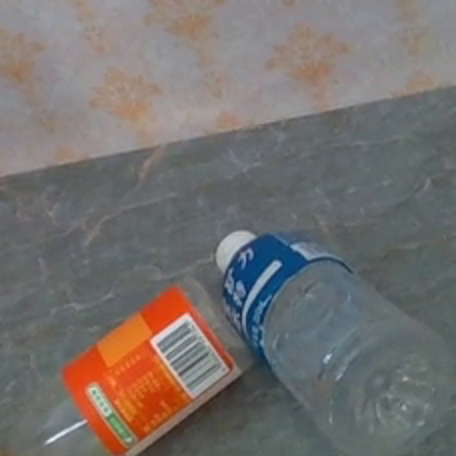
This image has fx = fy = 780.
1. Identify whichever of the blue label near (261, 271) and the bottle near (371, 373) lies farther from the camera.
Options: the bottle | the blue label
the blue label
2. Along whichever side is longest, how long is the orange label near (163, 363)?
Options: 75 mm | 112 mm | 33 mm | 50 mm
75 mm
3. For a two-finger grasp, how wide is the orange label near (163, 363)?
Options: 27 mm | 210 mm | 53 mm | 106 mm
53 mm
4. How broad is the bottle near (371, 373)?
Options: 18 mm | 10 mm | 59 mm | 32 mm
59 mm
